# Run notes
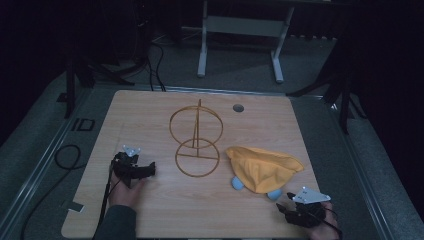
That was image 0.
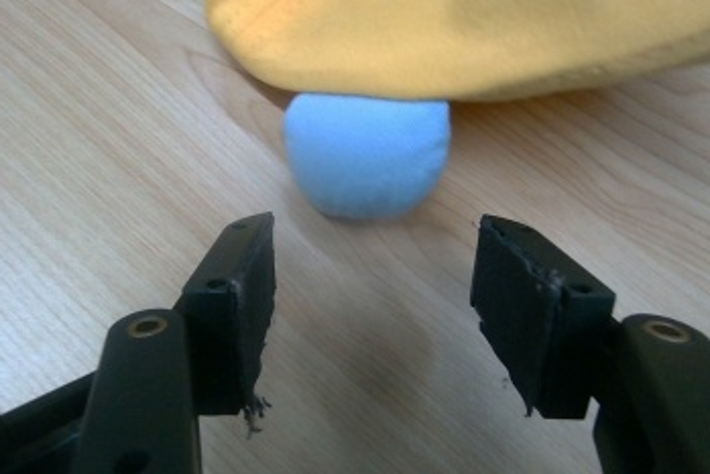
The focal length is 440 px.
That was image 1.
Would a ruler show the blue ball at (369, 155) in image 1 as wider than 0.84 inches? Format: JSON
{"value": true}
